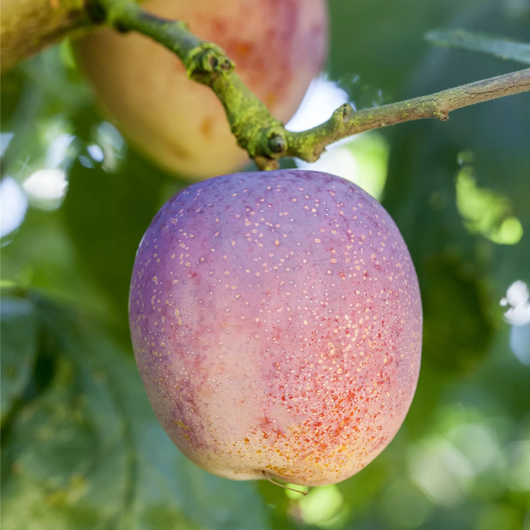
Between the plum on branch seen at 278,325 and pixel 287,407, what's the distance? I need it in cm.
roughly 1.2 cm
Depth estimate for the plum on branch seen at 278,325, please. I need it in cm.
roughly 13.9 cm
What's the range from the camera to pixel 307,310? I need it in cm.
roughly 14.0 cm
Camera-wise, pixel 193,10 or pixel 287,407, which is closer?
pixel 287,407
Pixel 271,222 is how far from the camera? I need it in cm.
roughly 14.4 cm
